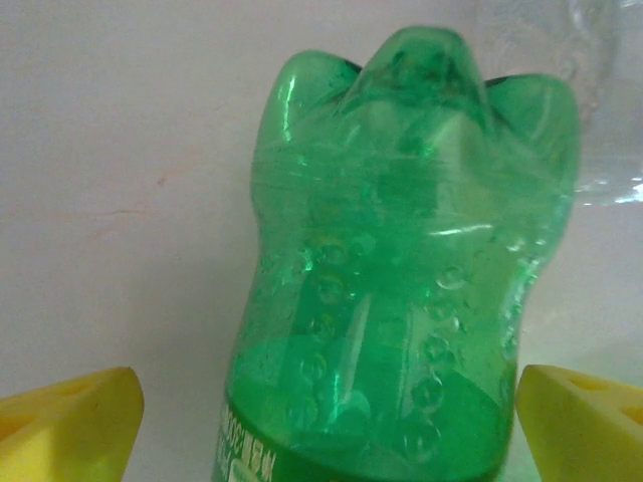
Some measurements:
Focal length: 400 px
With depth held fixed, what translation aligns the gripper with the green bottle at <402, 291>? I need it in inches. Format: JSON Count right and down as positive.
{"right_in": 0.5, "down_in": -1.2}
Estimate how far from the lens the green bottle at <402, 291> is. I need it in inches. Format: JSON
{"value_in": 2.9}
